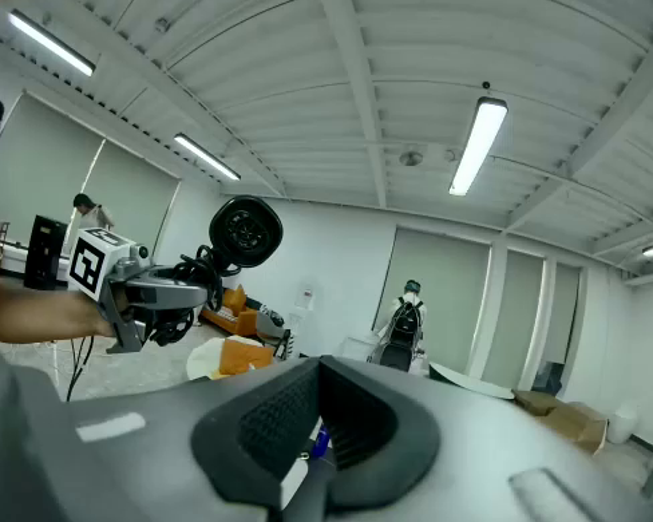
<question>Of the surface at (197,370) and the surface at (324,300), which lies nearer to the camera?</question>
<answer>surface at (197,370)</answer>
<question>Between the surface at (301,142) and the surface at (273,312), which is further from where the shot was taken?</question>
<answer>surface at (273,312)</answer>
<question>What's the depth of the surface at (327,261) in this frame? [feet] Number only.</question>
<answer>11.5</answer>
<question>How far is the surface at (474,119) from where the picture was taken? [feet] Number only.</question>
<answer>3.3</answer>
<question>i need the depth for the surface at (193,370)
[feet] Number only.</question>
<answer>5.2</answer>
